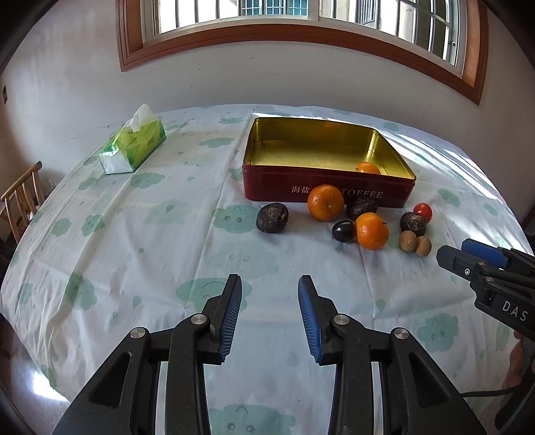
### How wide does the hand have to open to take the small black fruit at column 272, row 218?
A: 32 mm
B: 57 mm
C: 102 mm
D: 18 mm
A

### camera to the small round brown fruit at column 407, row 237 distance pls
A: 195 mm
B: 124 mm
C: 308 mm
A

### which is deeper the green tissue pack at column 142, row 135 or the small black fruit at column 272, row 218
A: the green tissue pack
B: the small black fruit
A

